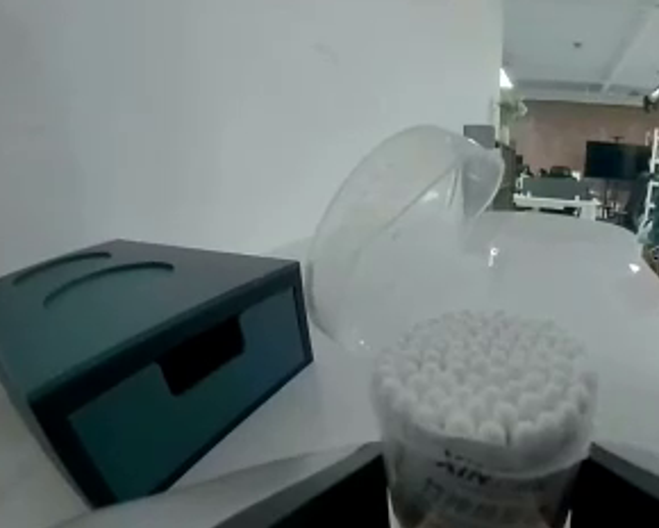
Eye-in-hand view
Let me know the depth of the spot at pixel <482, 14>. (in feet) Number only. 4.6
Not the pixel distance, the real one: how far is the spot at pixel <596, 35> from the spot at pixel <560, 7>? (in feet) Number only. 2.5
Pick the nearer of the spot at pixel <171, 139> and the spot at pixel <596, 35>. spot at pixel <171, 139>
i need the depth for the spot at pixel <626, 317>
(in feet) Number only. 0.7
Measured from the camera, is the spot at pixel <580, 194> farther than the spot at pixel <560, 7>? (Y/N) Y
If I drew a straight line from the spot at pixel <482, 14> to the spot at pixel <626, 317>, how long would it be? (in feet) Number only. 6.0
